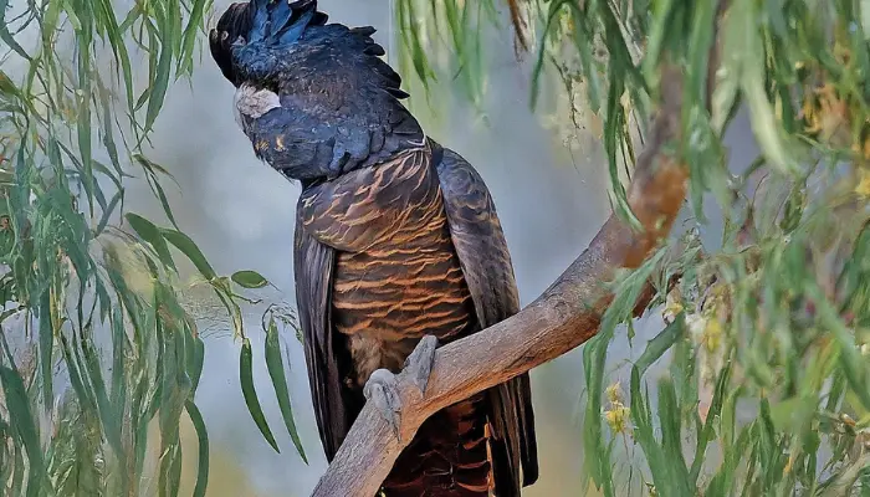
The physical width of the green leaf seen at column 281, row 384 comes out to 0.013 meters.
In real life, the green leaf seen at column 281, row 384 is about 0.139 meters long.
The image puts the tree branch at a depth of 1.035 meters.
